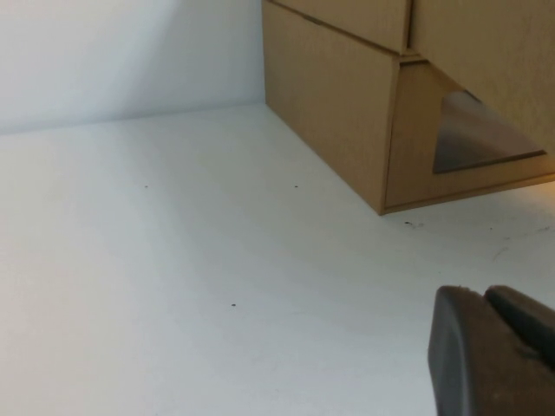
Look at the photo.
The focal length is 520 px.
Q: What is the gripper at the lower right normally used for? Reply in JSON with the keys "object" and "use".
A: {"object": "gripper", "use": "grasping and holding objects"}
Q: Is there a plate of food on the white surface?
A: No, there is no plate of food.
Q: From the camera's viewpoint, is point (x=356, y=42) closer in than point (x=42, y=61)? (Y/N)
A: Y
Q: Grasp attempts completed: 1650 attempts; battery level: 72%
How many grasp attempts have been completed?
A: 1650 grasp attempts have been completed.
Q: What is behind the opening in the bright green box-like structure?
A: The structure is brown, not green.
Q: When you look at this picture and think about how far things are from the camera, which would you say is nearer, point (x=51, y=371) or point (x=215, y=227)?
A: point (x=51, y=371)
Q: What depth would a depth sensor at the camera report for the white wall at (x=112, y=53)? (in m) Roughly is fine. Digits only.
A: 0.61
